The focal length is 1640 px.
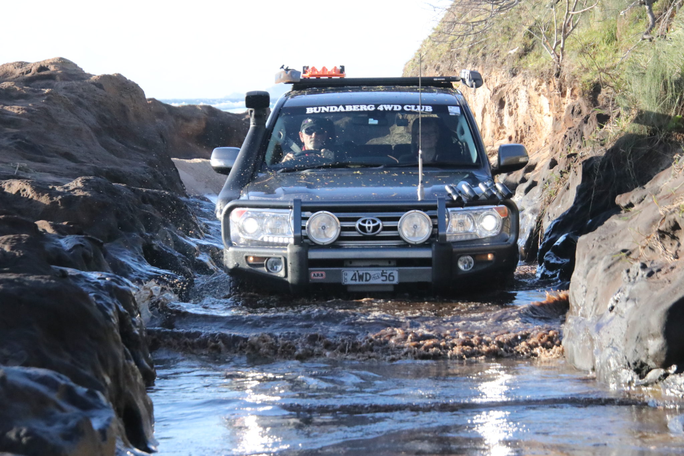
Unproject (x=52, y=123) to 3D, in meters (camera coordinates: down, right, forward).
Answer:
(-1.62, -4.51, 25.61)

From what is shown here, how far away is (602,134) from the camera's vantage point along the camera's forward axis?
1867 cm

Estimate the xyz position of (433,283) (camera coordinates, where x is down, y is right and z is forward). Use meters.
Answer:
(0.36, 0.59, 10.69)

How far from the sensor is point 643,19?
942 inches

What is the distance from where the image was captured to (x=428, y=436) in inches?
251

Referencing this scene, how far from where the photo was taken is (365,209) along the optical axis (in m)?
10.7

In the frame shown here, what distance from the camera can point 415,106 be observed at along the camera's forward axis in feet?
44.0

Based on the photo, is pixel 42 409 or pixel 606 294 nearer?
pixel 42 409

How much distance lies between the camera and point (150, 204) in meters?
19.7

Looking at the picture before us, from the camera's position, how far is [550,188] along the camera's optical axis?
1997cm

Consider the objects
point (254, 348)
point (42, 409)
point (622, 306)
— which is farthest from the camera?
point (254, 348)

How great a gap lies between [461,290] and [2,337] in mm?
5891

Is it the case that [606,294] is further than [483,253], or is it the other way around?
[483,253]

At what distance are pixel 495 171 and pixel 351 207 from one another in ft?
8.93

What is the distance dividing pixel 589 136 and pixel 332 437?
43.9 ft

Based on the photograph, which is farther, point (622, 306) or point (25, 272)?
point (622, 306)

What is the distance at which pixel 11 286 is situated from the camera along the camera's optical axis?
5824mm

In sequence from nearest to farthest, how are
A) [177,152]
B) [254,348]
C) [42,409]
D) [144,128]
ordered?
[42,409] → [254,348] → [144,128] → [177,152]

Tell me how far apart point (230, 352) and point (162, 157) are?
2414 cm

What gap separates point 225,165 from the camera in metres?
13.2

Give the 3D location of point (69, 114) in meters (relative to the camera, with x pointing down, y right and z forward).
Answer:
(-1.93, -4.63, 27.91)

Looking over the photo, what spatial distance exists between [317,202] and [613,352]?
3.20 metres

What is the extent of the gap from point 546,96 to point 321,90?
47.2ft
